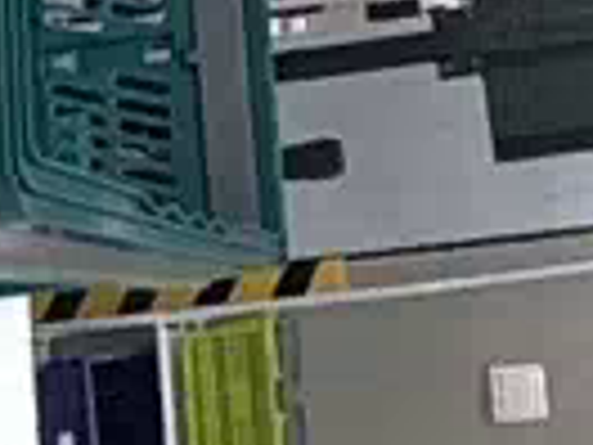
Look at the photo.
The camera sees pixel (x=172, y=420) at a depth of 198 centimetres.
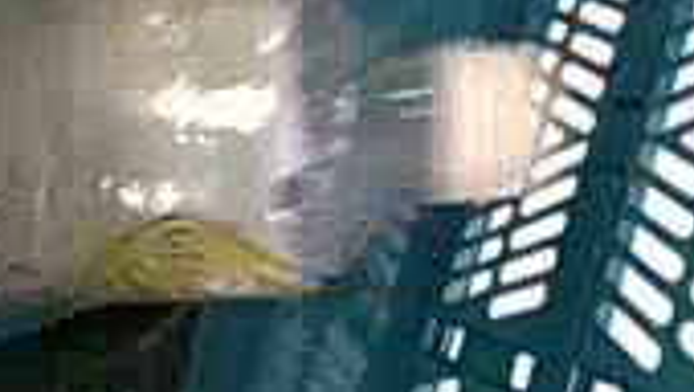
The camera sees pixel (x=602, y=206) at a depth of 30 centimetres.
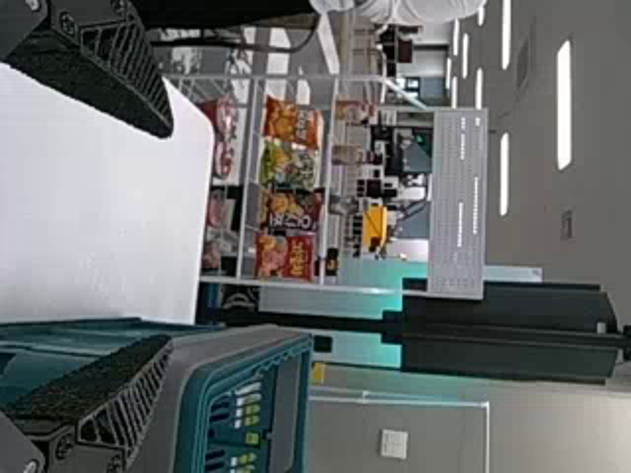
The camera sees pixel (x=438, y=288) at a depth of 149 centimetres.
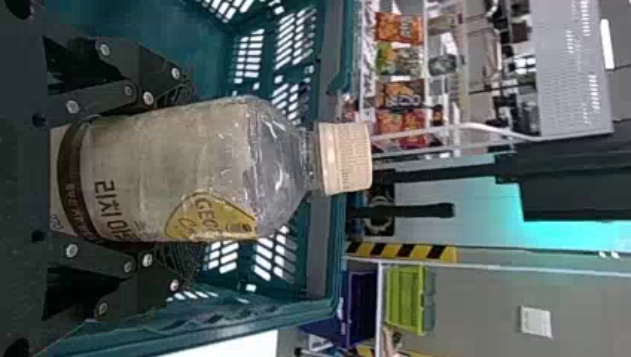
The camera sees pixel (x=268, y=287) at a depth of 38 centimetres.
